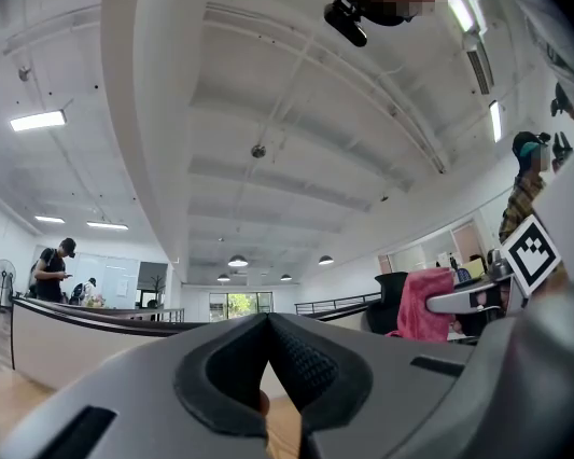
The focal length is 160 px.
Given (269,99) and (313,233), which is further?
(313,233)

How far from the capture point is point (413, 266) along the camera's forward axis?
482.0 cm

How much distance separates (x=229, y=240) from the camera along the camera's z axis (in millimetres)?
5180

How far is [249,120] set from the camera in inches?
85.83

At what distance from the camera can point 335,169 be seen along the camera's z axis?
357.2 centimetres

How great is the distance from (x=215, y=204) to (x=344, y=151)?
314.1 centimetres

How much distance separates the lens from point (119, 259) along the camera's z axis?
305.3cm

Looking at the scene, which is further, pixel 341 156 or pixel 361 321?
pixel 341 156

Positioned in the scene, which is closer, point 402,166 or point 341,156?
point 341,156

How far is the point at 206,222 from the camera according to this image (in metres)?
4.13

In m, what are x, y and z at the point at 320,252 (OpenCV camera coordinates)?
(1.306, 0.895, 6.291)

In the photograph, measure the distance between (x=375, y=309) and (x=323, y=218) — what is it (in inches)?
180.85

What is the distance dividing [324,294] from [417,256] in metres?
3.47

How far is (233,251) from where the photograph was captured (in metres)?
5.72

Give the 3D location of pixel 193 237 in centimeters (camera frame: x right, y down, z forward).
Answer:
(-293.1, 24.1, 460.0)

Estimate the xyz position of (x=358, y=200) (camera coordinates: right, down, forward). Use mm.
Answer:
(2202, -885, 4884)

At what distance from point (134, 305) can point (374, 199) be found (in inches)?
293.40

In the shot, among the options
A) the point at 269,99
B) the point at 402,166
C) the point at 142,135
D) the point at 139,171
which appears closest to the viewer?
the point at 142,135

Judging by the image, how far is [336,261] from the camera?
18.578 feet

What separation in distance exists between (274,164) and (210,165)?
1294 millimetres

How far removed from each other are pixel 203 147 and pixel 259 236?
10.731ft

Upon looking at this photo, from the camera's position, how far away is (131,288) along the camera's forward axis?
2.96 m

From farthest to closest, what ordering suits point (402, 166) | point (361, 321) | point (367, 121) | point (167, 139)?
point (402, 166), point (367, 121), point (167, 139), point (361, 321)
